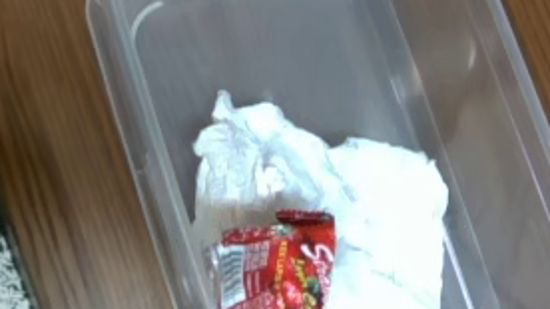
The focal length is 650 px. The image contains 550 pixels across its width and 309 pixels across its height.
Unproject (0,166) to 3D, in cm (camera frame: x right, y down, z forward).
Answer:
(-15.7, 0.7, 35.2)

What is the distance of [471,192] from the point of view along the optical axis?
1.413 feet

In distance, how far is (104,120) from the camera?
375mm

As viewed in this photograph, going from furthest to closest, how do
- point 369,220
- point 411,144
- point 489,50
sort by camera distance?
point 411,144, point 369,220, point 489,50

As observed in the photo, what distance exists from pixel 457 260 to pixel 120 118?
23.1 cm

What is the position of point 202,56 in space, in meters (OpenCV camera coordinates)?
(-0.046, -0.060, 0.398)

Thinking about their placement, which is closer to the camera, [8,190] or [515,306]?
[8,190]

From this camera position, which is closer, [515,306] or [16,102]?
[16,102]

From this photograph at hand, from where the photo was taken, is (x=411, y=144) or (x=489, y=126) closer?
(x=489, y=126)

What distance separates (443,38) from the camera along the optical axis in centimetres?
39.9

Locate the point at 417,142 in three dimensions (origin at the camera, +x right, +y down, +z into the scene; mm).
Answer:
(89, -8, 441)

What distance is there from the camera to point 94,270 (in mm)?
364

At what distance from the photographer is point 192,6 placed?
1.308 feet

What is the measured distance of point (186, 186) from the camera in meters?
0.38

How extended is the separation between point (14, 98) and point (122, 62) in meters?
0.09

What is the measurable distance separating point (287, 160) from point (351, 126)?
66 mm

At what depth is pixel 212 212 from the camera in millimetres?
369

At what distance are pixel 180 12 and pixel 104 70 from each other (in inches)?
2.39

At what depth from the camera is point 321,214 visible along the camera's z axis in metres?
0.34

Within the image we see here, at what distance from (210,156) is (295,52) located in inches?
3.77

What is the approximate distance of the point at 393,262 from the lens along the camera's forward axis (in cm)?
39.9

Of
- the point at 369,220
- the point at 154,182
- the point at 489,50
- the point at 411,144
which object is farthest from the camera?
the point at 411,144

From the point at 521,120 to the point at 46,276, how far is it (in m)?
0.27
